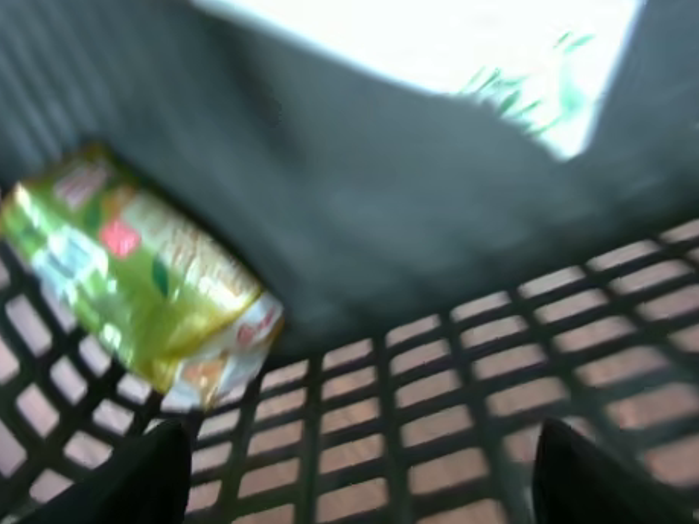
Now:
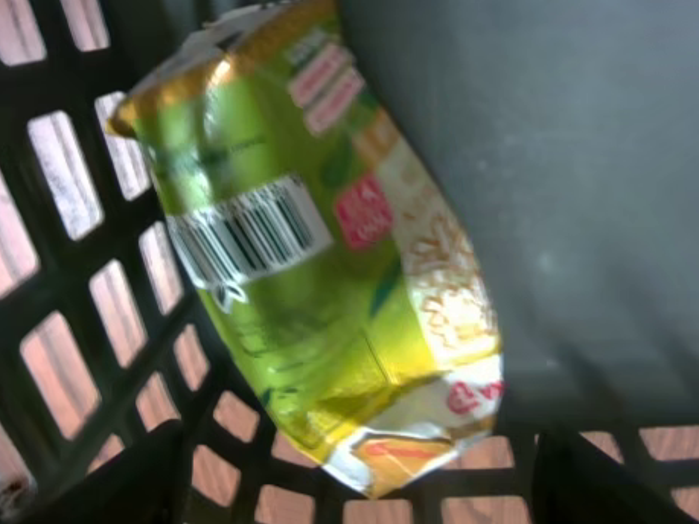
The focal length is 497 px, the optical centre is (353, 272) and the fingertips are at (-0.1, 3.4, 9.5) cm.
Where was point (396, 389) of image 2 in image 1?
[203, 336]
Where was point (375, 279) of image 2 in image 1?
[148, 270]
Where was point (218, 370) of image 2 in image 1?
[119, 362]
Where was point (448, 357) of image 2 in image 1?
[228, 310]
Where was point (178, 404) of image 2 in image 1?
[88, 379]
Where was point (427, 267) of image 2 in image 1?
[182, 257]
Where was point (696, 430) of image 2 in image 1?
[423, 320]
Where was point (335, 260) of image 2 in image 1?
[114, 263]
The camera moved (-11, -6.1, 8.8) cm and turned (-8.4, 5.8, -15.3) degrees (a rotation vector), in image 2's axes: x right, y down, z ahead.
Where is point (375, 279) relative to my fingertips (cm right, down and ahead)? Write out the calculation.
Same point in image 1: (148, 270)
Lens distortion: small
Corrected for the turn = (148, 270) rotated by (8.4, -5.8, 15.3) degrees = (101, 130)
Disparity in x = 101 - 375 = -274 px
Pixels from centre = 101 - 353 = -252 px
Depth = (focal length × move right - pixels from centre × move ahead) / disparity = (497 × (-11) - (-252) × 8.8) / (-274) = (-5467 - (-2217.6)) / (-274) = -3249.4 / (-274) = 11.9 cm
Right of the camera = (x - centre x) × depth / focal length = (375 - 353) × 11.9 / 497 = 0.5 cm
Down from the camera = (y - centre y) × depth / focal length = (279 - 272) × 11.9 / 497 = 0.2 cm
Offset = (right, down, depth) - fingertips = (0.5, 0.2, 11.9) - (-0.1, 3.4, 9.5) = (0.6, -3.2, 2.4) cm
If I closed now, would that point be between the fingertips? no
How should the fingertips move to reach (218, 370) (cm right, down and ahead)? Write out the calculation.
Same point in image 1: (119, 362)
Lens distortion: small
Corrected for the turn = (119, 362) rotated by (8.4, -5.8, 15.3) degrees = (50, 217)
Disparity in x = 50 - 218 = -168 px
Pixels from centre = 50 - 353 = -303 px
Depth = (focal length × move right - pixels from centre × move ahead) / disparity = (497 × (-11) - (-303) × 8.8) / (-168) = (-5467 - (-2666.4)) / (-168) = -2800.6 / (-168) = 16.7 cm
Right of the camera = (x - centre x) × depth / focal length = (218 - 353) × 16.7 / 497 = -4.5 cm
Down from the camera = (y - centre y) × depth / focal length = (370 - 272) × 16.7 / 497 = 3.3 cm
Offset = (right, down, depth) - fingertips = (-4.5, 3.3, 16.7) - (-0.1, 3.4, 9.5) = (-4.4, -0.1, 7.2) cm
If I closed now, would that point be between the fingertips? no
